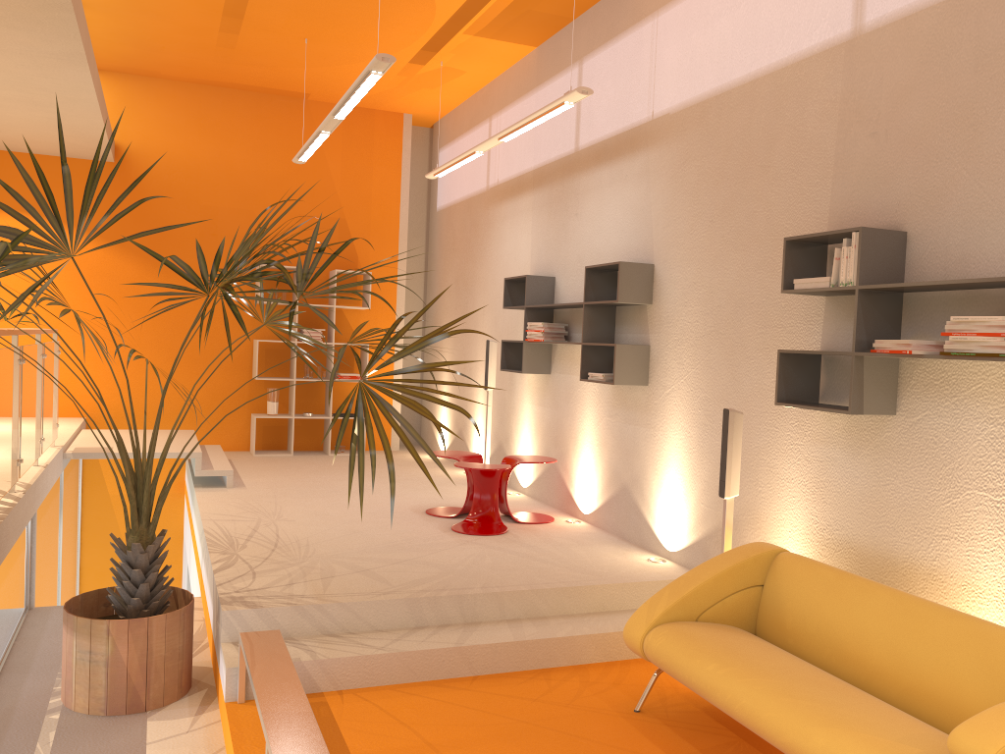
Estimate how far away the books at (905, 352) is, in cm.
347.6
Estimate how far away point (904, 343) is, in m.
3.473
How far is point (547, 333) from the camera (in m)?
6.784
